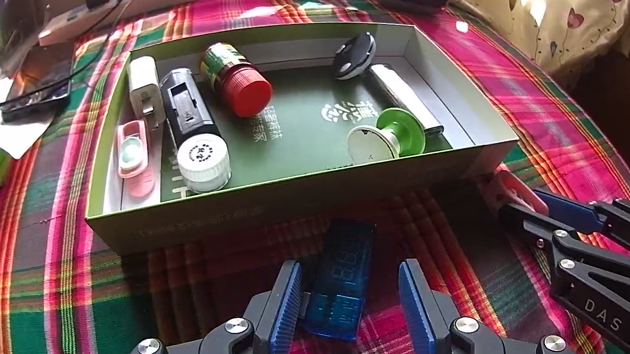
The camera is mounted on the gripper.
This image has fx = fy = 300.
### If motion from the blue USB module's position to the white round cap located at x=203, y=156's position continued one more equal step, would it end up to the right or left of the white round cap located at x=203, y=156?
left

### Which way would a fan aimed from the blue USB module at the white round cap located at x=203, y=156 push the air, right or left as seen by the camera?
left

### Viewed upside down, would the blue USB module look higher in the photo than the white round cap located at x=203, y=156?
yes

